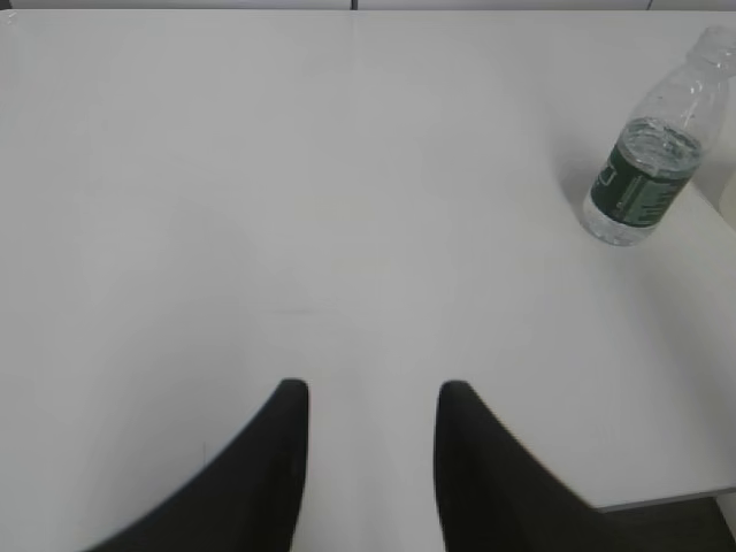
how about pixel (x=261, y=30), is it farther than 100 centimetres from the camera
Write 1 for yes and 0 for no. 0
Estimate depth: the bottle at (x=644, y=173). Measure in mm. 406 millimetres
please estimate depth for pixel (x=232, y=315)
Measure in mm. 396 millimetres
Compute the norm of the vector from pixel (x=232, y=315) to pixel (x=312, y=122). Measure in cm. 22.5 centimetres
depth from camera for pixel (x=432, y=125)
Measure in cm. 54.8 centimetres
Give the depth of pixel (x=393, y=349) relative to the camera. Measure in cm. 38.7 centimetres
